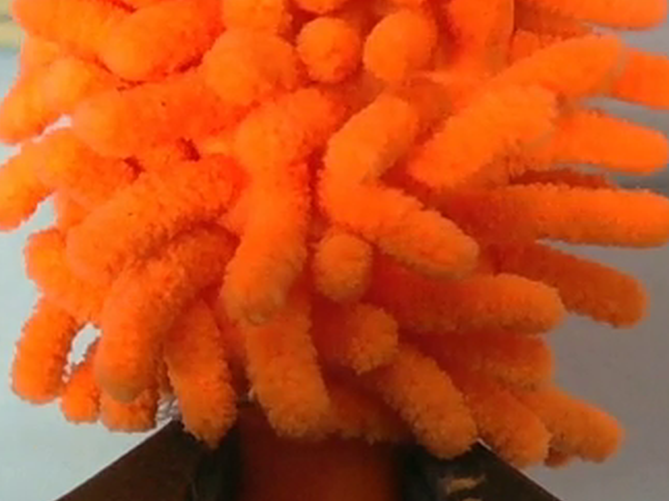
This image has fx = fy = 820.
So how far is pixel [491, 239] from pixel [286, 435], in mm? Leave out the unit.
35

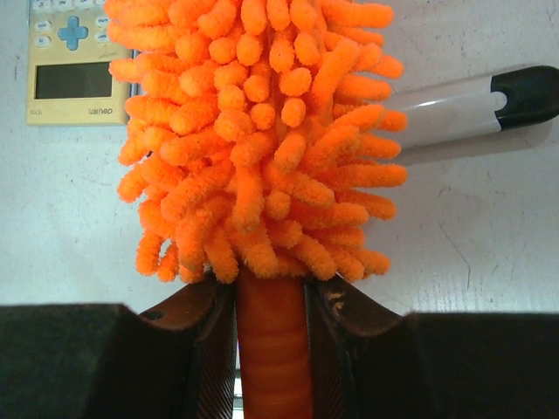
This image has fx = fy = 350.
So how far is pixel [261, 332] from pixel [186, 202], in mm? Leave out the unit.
45

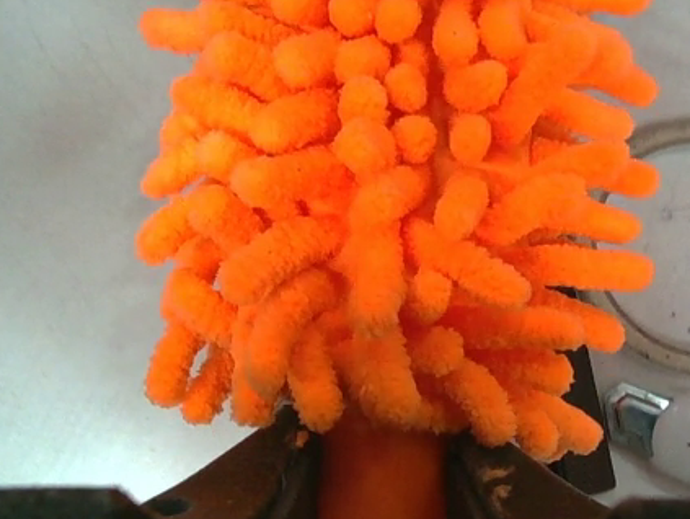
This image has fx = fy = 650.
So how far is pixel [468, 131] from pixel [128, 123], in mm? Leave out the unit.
196

